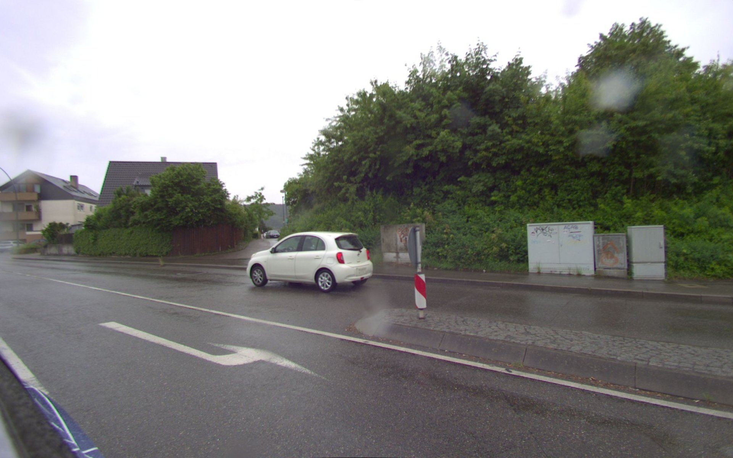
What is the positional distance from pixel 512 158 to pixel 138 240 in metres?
21.8

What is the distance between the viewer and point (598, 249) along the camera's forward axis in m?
11.0

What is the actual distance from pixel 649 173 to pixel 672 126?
163cm

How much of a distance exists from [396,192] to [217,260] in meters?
10.3

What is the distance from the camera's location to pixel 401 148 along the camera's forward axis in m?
16.8

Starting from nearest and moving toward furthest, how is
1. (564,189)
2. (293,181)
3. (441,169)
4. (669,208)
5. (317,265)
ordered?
(317,265) < (669,208) < (564,189) < (441,169) < (293,181)

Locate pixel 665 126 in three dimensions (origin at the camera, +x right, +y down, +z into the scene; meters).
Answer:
(10.13, -3.27, 12.67)

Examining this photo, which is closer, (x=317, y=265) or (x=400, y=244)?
(x=317, y=265)

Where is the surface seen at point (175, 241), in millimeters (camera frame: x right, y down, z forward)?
(-11088, 774, 22771)

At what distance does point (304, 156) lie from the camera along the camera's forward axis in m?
25.8

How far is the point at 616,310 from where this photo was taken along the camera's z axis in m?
10.7

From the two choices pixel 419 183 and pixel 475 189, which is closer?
pixel 475 189

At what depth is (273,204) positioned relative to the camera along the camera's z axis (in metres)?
47.6

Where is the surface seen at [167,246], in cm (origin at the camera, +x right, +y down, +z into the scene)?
(-1164, 110, 2287)

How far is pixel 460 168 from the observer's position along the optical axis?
53.9ft

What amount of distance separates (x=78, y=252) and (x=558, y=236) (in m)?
32.4

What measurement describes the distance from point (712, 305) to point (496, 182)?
29.2 feet

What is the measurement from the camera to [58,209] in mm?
55773

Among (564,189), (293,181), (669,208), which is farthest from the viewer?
(293,181)

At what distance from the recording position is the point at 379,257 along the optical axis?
9.15 metres

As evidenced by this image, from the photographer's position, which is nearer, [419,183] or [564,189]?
[564,189]

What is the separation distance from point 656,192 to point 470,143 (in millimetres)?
6996

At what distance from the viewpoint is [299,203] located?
31662 millimetres
